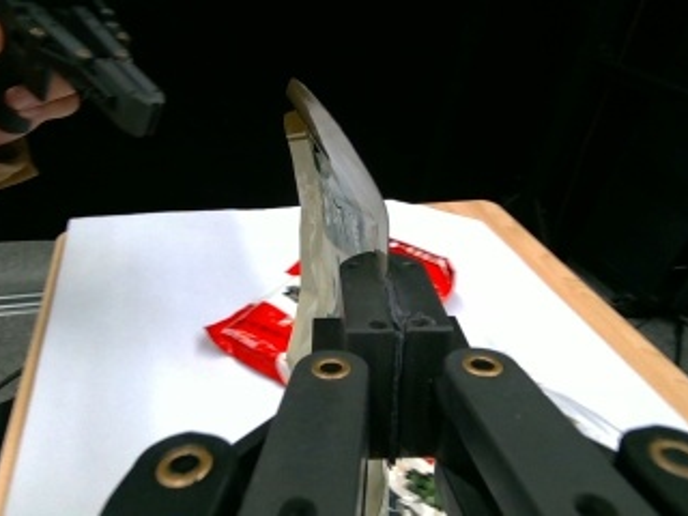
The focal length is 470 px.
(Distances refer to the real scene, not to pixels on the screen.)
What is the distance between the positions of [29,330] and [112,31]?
119.9 centimetres

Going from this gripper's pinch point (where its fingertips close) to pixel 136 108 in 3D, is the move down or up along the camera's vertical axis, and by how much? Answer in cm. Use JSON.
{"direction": "up", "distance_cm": 9.3}

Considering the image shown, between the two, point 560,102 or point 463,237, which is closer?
point 463,237

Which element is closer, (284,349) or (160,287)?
(284,349)

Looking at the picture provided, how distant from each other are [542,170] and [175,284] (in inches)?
52.91

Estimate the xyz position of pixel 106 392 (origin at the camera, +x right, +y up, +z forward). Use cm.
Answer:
(-18.0, -10.2, 34.9)

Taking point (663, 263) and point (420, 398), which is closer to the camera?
point (420, 398)

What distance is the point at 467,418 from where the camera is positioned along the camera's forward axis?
0.06 metres

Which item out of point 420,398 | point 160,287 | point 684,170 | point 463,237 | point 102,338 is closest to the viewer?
point 420,398

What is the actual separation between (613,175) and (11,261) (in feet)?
6.08

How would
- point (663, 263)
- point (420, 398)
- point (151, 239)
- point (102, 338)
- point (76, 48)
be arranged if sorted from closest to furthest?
1. point (420, 398)
2. point (76, 48)
3. point (102, 338)
4. point (151, 239)
5. point (663, 263)

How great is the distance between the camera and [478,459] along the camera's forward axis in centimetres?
6.0

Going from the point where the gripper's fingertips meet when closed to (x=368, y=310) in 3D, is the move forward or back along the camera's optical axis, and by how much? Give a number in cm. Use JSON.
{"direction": "back", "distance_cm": 2.5}

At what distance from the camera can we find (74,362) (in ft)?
1.21

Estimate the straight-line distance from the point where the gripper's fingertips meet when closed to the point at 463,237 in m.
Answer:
0.50

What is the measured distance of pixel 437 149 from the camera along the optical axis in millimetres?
1505

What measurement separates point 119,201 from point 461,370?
1.38 metres

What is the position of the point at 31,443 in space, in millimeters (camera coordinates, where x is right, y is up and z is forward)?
(-212, -126, 311)

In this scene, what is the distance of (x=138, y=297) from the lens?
432 millimetres

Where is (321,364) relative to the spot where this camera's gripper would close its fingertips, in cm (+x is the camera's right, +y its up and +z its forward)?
(-1.1, -0.8, -4.1)

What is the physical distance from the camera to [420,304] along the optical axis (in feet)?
0.30

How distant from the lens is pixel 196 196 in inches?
52.80

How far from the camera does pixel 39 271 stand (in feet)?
4.50

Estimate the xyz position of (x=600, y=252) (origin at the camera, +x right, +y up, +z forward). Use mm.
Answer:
(870, 18, 1585)

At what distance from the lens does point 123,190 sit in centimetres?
126.9

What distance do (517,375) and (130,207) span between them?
139.3cm

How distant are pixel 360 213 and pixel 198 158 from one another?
1.24 metres
